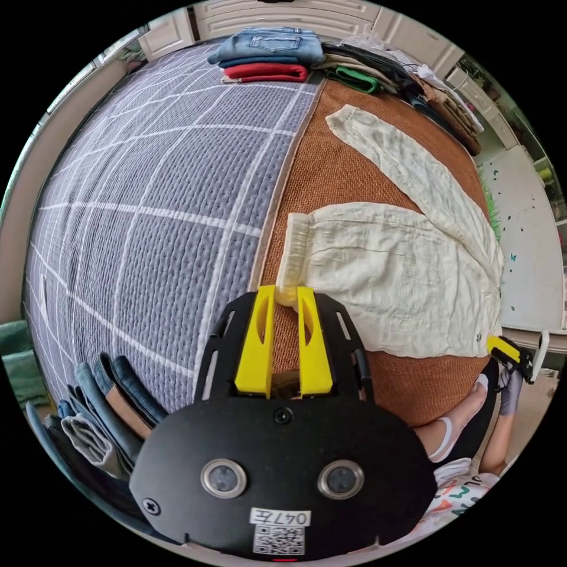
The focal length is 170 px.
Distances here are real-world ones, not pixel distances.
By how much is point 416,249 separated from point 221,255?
0.390m

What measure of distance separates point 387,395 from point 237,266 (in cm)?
39.7

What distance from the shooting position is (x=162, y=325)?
0.809 feet

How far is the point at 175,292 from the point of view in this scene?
0.251m

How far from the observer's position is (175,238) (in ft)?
0.817

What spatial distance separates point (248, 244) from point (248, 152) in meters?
0.208

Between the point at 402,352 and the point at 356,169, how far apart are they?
39.2cm

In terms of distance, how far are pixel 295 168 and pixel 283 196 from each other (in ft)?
0.235

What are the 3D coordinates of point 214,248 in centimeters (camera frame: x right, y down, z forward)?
(-11.6, -6.6, 25.6)

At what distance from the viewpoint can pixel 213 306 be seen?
253 millimetres

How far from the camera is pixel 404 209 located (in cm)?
28.6

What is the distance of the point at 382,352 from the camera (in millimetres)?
271

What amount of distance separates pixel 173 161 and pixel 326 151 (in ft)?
1.119

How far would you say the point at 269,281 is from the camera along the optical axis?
0.259 metres

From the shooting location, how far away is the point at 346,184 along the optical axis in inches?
11.11

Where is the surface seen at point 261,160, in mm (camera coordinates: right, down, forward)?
(-46, -251, 268)

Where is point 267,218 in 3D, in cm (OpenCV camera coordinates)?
(-2.9, -11.9, 26.4)

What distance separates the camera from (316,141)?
0.915 feet
